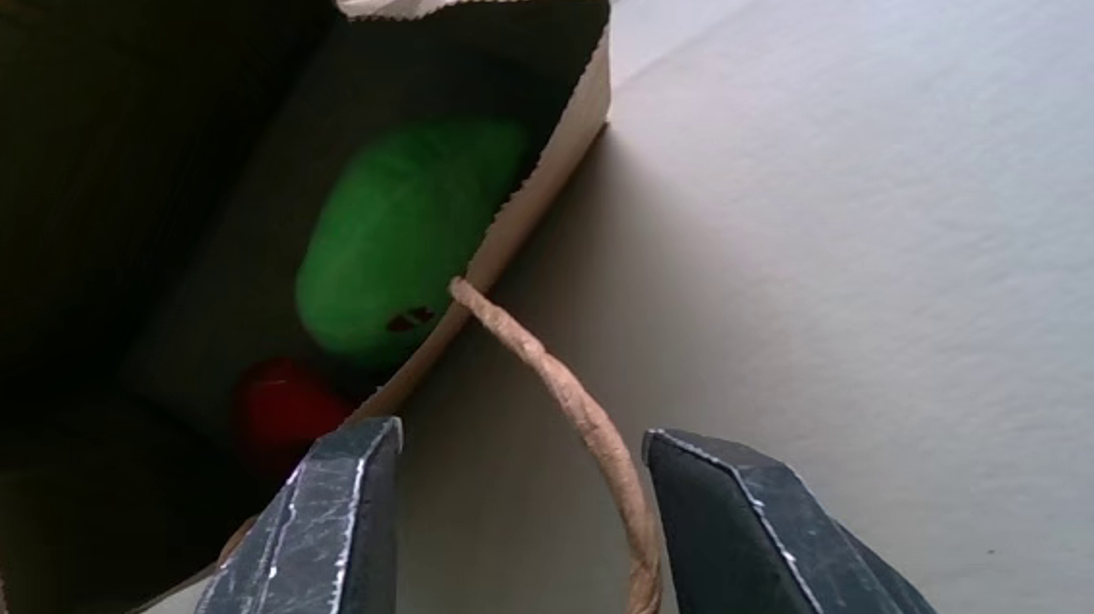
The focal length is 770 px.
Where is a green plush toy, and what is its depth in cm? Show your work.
Pixel: (401, 253)
Opposite edges: (332, 351), (460, 118)
Span in pixels = sqrt((460 - 332)**2 + (351 - 118)**2) = 266 px
True span ~ 8.5 cm
Distance from the camera = focal length * true span / span in pixels = 770 * 8.5 / 266 = 24.6 cm
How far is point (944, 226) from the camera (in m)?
0.152
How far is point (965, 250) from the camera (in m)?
0.146
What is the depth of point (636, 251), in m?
0.214
